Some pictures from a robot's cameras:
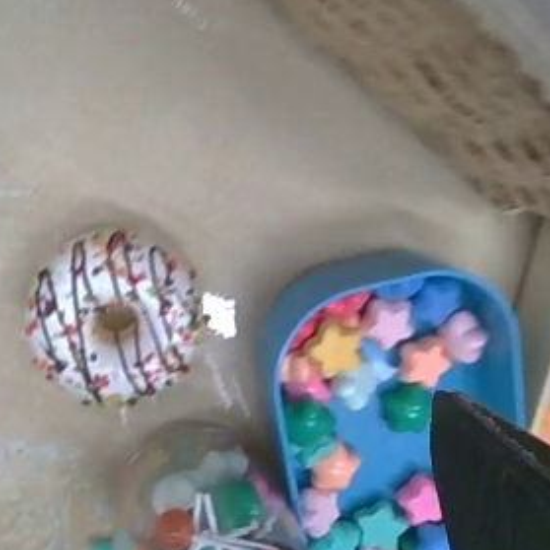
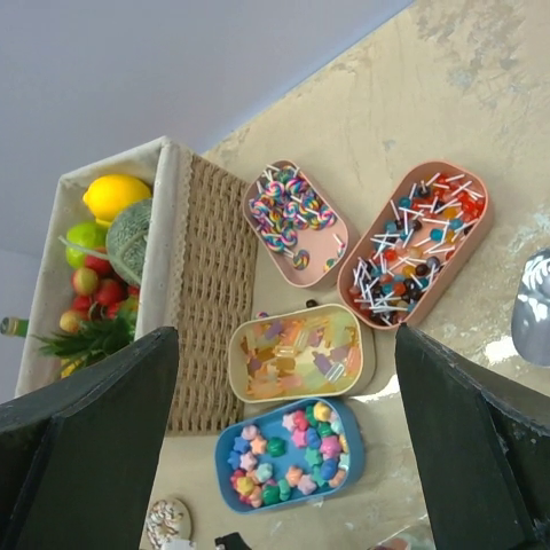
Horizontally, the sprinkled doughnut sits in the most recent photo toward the left.
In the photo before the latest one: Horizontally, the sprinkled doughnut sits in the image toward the left.
